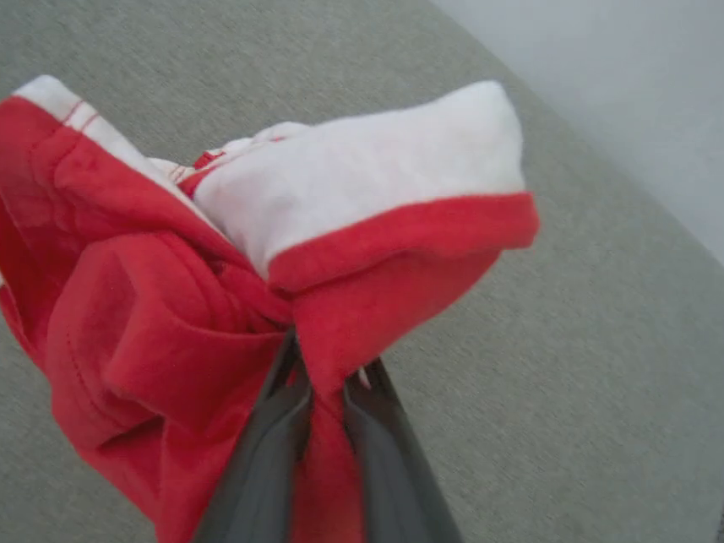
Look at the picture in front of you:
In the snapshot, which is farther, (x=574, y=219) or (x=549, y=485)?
(x=574, y=219)

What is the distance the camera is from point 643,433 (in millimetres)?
265

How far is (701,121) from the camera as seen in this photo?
388mm

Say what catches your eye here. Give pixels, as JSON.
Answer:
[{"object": "garment", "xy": [153, 317]}]

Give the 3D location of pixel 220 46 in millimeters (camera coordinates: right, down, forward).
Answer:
(-79, -126, 230)

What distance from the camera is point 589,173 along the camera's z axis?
0.32 metres

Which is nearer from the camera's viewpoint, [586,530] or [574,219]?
[586,530]

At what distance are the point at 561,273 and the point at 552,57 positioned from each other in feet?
0.82

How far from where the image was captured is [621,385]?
268 mm

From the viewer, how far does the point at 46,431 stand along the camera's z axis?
0.522ft

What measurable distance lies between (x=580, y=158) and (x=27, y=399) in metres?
0.36

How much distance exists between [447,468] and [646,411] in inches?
5.92

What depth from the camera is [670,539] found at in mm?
254

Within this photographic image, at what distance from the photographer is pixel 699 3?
322 mm

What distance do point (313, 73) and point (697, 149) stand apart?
37.8cm

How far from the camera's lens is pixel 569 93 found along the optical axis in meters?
0.43

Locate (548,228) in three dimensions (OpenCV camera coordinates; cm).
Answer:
(12.1, -2.8, 28.2)

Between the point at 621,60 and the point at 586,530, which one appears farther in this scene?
the point at 621,60
